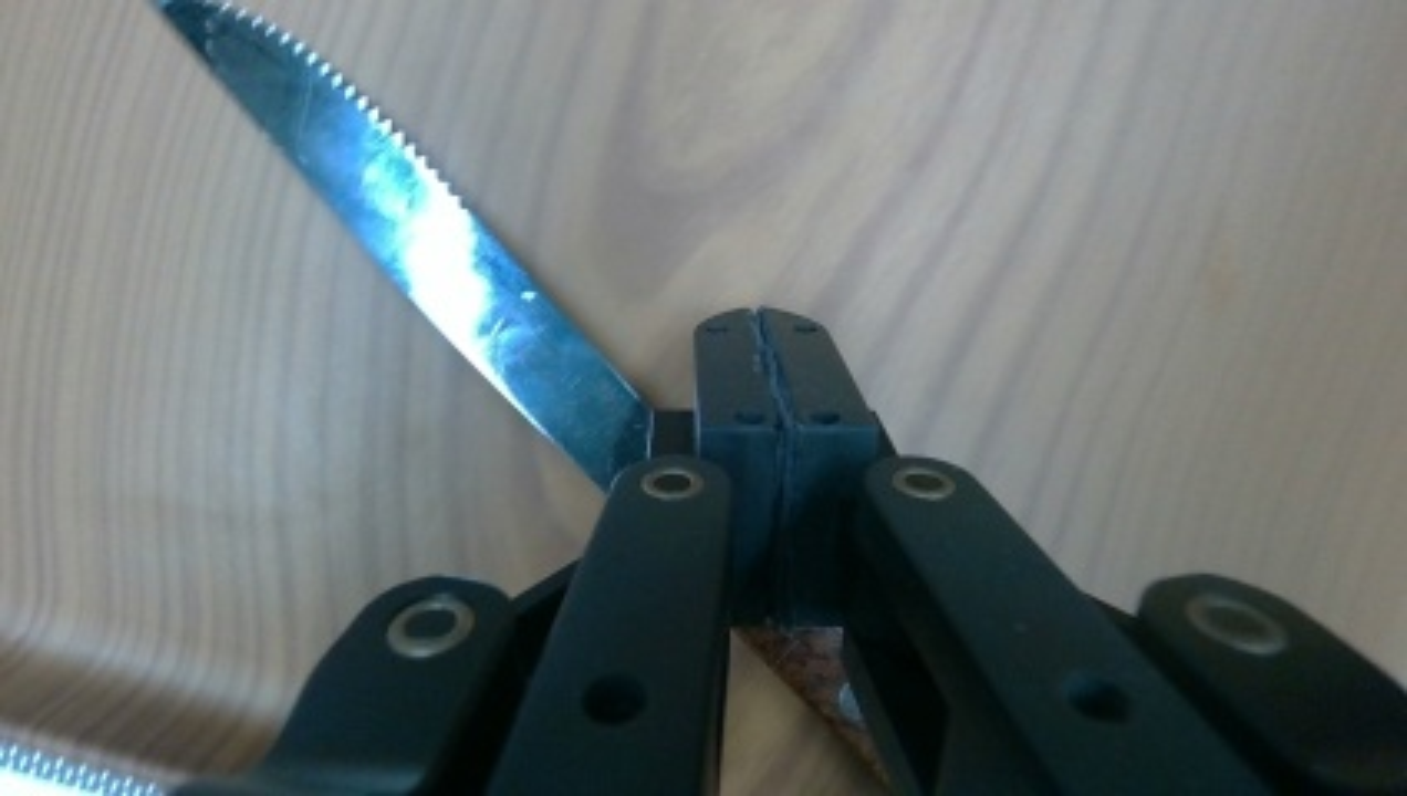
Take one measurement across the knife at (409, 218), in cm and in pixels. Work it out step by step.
Actual span ≈ 1.6 cm
Endpoints: (369, 255), (447, 184)
Span in the image = sqrt((447 - 369)^2 + (255 - 184)^2) = 105 px
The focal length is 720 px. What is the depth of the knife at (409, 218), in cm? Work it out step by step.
Distance = focal length * actual span / span in the image = 720 * 1.6 / 105 = 11.0 cm
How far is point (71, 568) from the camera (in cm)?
11.1
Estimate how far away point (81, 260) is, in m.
0.11
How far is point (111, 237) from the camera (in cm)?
10.8
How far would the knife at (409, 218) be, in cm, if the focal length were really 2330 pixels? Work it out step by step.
Distance = focal length * actual span / span in the image = 2330 * 1.6 / 105 = 35.5 cm
